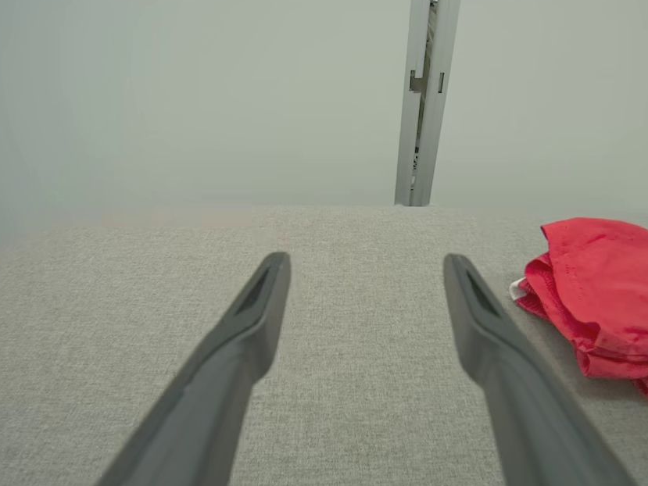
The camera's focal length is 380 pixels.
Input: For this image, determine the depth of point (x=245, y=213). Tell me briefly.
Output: Looks like 0.462 metres.
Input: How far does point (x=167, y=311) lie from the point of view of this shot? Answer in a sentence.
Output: It's roughly 0.307 metres from the lens.
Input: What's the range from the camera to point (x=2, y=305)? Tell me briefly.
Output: About 0.328 metres.
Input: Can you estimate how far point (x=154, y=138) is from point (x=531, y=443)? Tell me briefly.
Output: About 0.818 metres.
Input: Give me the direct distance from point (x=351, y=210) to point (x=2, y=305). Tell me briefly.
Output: About 0.349 metres, straight-line.
